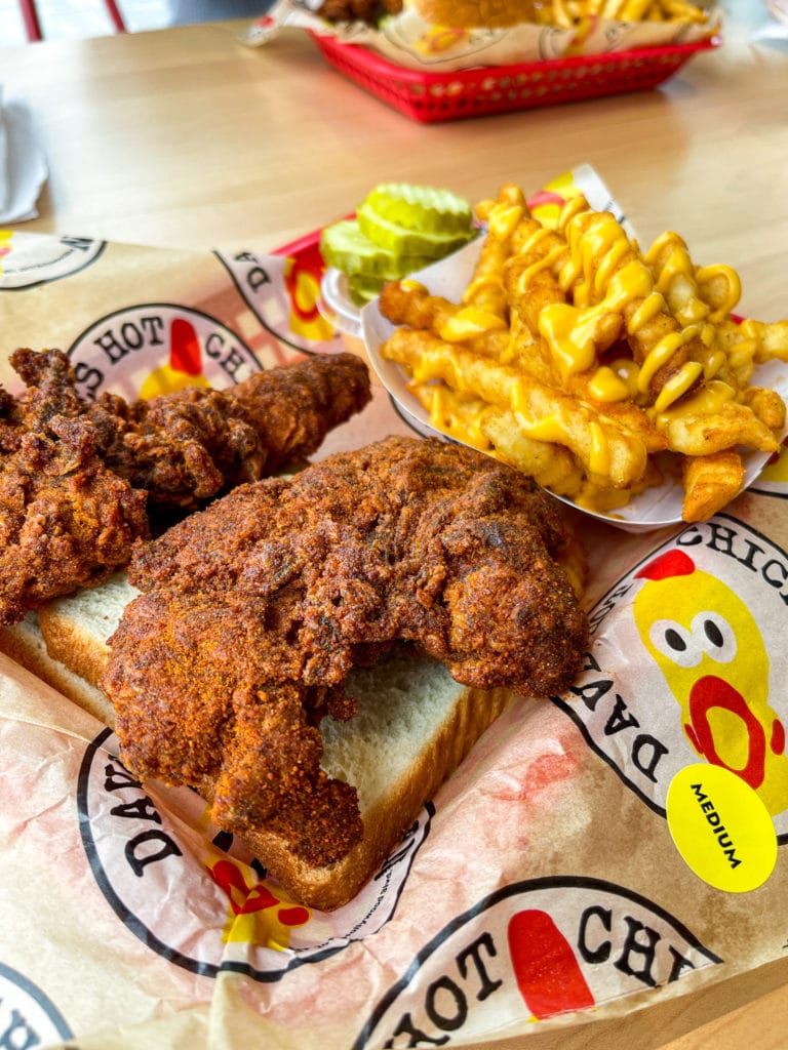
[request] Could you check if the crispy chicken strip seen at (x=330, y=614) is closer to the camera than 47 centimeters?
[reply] yes
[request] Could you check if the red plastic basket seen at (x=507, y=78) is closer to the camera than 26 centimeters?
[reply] no
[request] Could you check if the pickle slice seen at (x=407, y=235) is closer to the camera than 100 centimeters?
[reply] yes
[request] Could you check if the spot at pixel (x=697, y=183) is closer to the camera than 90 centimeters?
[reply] yes
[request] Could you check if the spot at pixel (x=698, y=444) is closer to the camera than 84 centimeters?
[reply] yes
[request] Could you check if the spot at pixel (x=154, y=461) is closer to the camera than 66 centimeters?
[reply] yes
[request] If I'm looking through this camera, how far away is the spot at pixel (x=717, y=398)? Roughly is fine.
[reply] 35 centimeters
